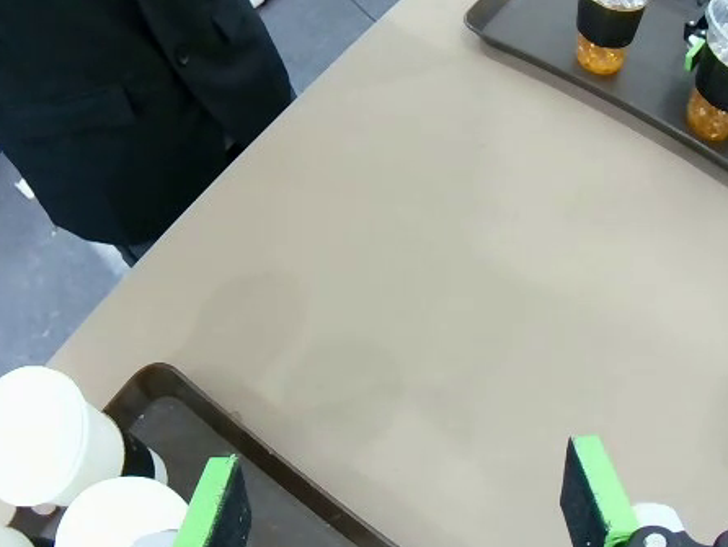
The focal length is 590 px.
Q: Could you work out the distance between the point at (361, 407) and the point at (598, 168), in cm?
A: 33 centimeters.
Q: How far is the point at (470, 136) from me, looking through this camera, in cm?
A: 59 centimeters.
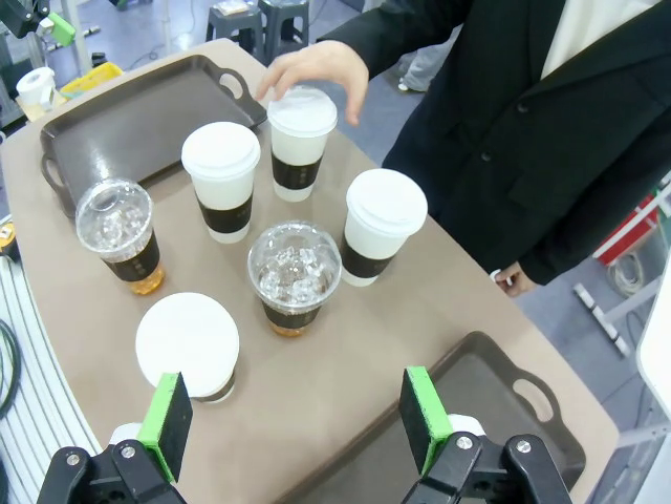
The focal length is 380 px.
Q: Could you work out the distance between the point at (7, 224) and the point at (499, 358), in cm?
A: 95 centimeters.
Q: How far is the point at (7, 224) from me, looking through this camera, in cm?
A: 58 centimeters.
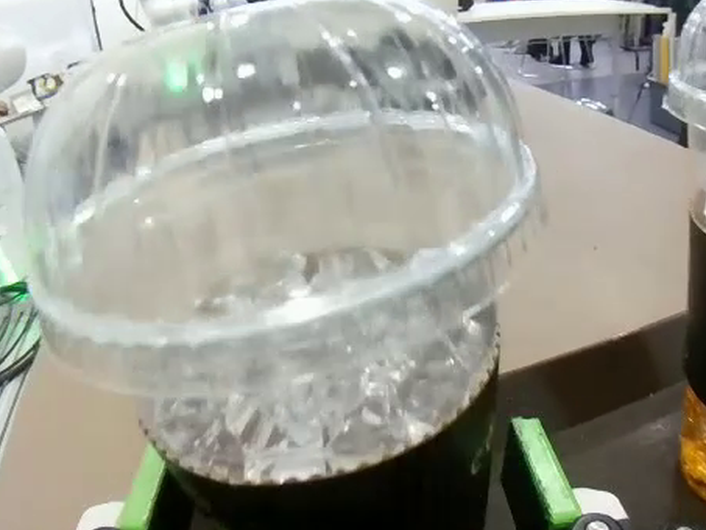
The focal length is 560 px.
Q: Could you work out the distance between the point at (78, 518) and the point at (186, 398), in cm?
A: 21 centimeters.
Q: How far is the point at (186, 398) from me, looking through this camera, in cm?
A: 7 centimeters.
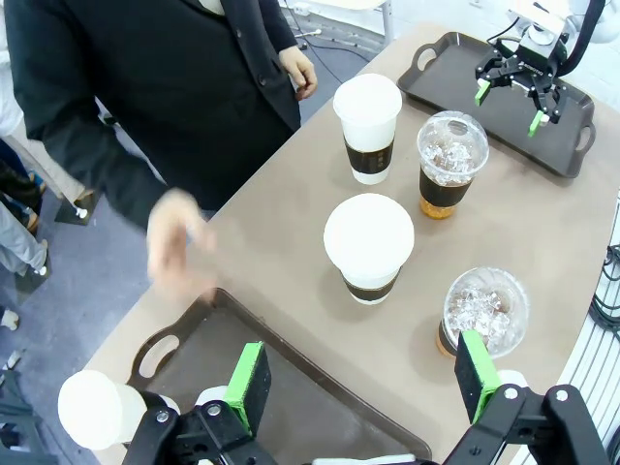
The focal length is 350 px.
Q: Could you work out the distance between the point at (601, 161) and the point at (405, 347), in cm?
A: 54 centimeters.
Q: How far is the point at (405, 347) from me, looking through this camera, in cm?
A: 44 centimeters.
